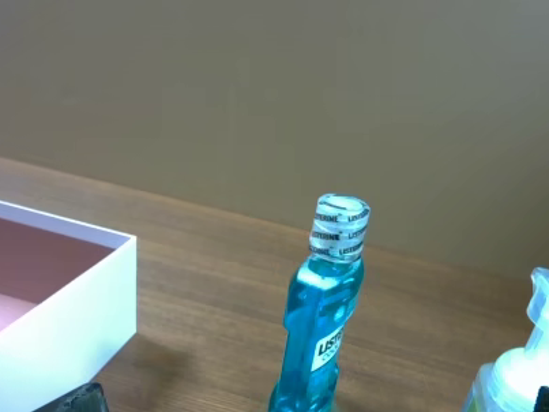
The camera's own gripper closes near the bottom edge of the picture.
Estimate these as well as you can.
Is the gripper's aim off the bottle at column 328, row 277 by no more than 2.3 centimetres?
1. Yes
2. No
2
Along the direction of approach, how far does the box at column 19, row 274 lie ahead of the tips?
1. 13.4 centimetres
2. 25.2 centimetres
2
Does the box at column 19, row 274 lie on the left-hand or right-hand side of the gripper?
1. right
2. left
2
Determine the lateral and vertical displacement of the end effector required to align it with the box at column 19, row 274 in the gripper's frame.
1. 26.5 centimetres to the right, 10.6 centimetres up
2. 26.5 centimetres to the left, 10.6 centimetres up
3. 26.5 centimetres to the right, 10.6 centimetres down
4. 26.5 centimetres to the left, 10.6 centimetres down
4
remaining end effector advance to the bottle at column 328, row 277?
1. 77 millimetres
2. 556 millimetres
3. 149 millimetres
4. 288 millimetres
3
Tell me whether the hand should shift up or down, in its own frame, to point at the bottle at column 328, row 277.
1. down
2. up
1
